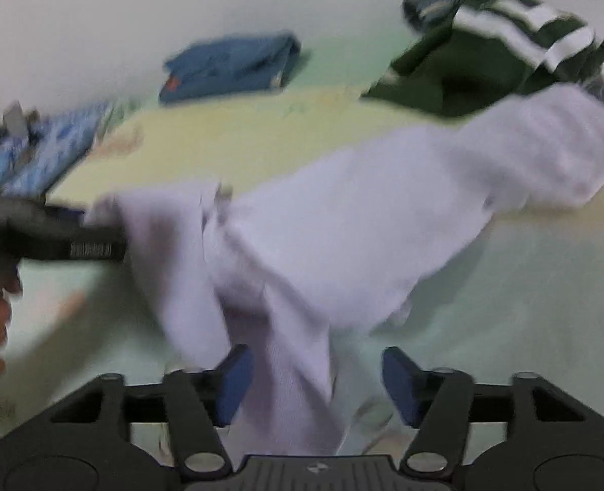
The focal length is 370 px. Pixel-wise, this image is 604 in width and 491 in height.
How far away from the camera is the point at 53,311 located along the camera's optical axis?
0.284 metres

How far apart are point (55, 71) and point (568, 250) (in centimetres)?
116.6

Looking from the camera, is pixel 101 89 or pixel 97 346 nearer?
pixel 97 346

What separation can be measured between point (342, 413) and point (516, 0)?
551 millimetres

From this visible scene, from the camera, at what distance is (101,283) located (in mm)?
297

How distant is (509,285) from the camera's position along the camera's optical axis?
226 mm

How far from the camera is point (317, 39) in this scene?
67.5 centimetres

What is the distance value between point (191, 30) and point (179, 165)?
1.545 feet

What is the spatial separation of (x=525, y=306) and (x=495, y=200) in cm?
9.9

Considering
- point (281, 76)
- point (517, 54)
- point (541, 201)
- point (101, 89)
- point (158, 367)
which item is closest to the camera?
point (158, 367)

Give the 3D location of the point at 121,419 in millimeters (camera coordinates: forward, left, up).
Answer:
(67, 39, -36)

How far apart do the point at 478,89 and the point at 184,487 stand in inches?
18.82

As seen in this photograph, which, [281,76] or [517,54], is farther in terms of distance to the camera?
[281,76]

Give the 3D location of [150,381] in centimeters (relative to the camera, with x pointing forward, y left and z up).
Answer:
(21.6, 9.8, -8.6)

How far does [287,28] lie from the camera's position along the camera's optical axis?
2.191 feet

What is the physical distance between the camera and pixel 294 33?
67.2cm

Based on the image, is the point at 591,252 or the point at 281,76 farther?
the point at 281,76

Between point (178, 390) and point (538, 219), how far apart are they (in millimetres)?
296

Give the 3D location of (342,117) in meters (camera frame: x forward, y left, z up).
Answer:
(0.448, -0.050, 0.160)

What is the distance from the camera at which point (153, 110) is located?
0.596 metres

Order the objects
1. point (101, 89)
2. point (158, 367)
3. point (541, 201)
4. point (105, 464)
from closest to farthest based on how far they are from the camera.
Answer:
1. point (105, 464)
2. point (158, 367)
3. point (541, 201)
4. point (101, 89)

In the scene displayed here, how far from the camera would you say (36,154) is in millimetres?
649

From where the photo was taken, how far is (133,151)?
0.486 m
